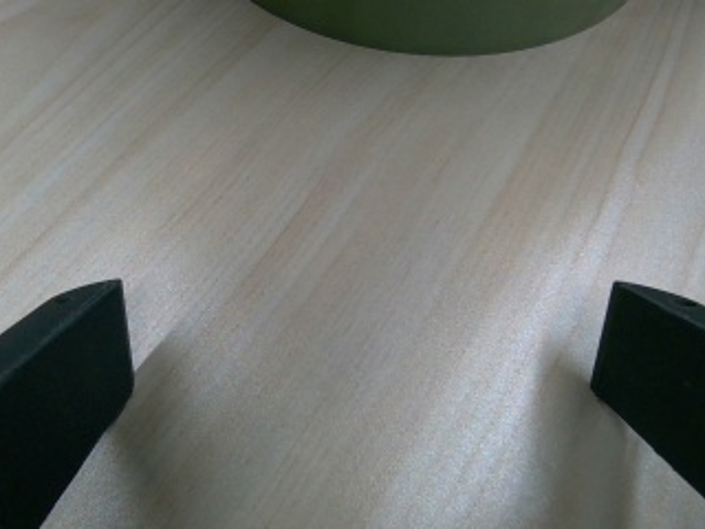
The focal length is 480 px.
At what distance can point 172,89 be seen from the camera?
12.9 cm

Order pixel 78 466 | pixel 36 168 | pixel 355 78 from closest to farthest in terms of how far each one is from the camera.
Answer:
pixel 78 466 → pixel 36 168 → pixel 355 78

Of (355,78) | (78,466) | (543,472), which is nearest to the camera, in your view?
(78,466)

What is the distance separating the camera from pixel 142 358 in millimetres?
95

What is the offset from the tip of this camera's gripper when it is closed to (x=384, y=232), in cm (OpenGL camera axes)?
(0.5, 1.4, 0.0)

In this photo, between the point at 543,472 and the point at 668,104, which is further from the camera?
the point at 668,104

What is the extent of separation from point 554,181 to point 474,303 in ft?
0.135

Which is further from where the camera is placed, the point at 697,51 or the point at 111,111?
the point at 697,51

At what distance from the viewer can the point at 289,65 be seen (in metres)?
0.137

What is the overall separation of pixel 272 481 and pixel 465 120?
10.1 centimetres

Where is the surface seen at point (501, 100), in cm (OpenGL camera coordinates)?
(4.1, 4.5, -13.5)

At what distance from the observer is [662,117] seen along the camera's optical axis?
5.33 inches

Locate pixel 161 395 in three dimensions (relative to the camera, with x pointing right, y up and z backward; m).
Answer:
(-0.038, -0.026, -0.092)

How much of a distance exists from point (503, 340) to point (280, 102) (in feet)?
0.274

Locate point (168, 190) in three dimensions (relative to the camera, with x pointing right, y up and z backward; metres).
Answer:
(-0.045, 0.018, -0.114)

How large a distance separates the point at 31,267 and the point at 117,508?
56 mm

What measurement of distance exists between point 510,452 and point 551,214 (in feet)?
0.187

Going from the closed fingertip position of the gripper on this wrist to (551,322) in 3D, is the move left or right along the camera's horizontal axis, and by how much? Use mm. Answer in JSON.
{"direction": "right", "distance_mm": 40}

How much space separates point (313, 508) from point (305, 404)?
1.8cm

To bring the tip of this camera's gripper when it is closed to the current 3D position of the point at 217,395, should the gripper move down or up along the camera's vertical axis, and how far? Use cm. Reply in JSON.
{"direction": "down", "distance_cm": 2.0}

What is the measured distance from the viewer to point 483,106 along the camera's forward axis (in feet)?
0.437

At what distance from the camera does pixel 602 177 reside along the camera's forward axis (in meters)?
0.125

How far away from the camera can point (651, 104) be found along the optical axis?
13.7 centimetres

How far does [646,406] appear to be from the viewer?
0.079m

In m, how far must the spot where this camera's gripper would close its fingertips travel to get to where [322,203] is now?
0.023

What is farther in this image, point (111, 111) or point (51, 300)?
point (111, 111)

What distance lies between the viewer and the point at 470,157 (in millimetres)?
125
